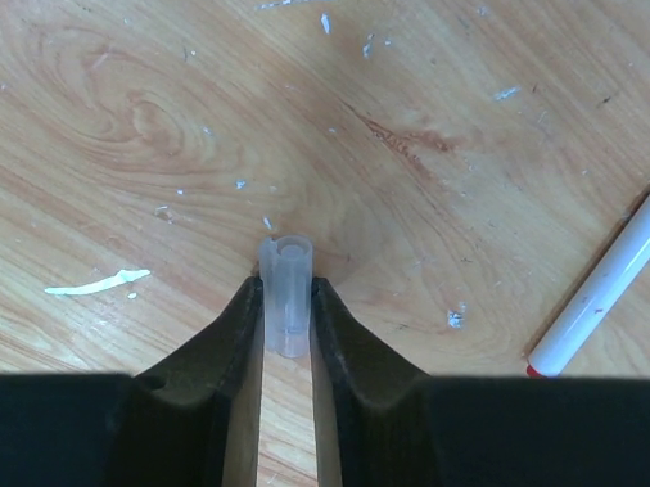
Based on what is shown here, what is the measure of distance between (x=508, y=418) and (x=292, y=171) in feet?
0.331

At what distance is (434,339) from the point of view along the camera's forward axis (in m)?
0.170

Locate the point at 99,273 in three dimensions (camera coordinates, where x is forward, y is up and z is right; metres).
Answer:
(0.144, -0.009, -0.067)

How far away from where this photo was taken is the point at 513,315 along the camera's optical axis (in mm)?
165

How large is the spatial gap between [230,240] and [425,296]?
62 mm

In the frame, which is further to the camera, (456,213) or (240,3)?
(456,213)

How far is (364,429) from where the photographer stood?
46mm

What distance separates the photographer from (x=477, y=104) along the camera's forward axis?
0.394ft

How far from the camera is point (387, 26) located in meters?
0.108

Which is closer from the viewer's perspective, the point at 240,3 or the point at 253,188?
the point at 240,3

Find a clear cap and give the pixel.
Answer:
[288, 261]

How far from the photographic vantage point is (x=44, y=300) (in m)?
0.150

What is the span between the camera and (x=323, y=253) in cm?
14.5

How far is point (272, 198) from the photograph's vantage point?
13.2cm

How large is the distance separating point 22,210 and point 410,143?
105 millimetres

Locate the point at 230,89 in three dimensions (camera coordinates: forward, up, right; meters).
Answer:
(0.114, 0.036, -0.022)

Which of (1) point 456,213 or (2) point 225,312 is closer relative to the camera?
(2) point 225,312

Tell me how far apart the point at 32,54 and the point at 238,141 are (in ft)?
0.164
